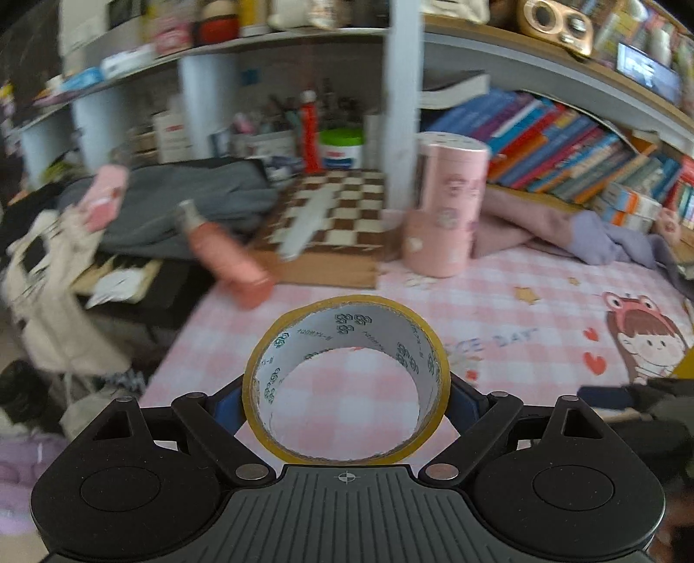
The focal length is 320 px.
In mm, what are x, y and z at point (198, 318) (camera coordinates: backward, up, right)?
(-320, -21, -161)

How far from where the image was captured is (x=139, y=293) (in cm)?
33.1

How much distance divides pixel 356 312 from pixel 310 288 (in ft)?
0.698

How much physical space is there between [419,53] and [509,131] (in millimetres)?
217

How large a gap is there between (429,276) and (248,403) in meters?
0.304

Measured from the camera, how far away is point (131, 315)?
334 mm

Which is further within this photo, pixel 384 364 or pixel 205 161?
pixel 205 161

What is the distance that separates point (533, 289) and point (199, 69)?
2.288 feet

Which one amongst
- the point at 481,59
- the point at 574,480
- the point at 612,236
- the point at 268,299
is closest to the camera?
the point at 574,480

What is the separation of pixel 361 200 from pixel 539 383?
0.319m

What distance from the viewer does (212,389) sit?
0.840ft

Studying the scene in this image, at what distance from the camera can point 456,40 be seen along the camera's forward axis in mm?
396

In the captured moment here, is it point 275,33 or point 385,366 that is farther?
point 275,33

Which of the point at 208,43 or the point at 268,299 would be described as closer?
the point at 268,299

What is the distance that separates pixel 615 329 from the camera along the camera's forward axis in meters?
0.310

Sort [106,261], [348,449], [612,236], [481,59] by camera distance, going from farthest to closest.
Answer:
[481,59]
[612,236]
[106,261]
[348,449]

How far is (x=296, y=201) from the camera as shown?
1.395ft

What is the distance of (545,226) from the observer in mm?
407

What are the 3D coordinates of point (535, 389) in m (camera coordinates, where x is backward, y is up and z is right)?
(-0.256, -0.084, 0.173)

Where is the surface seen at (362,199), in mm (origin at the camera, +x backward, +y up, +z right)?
(-435, 137, 19)

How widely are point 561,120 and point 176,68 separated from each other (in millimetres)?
917

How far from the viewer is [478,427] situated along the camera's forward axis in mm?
75

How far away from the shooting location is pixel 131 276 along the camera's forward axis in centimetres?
35.0
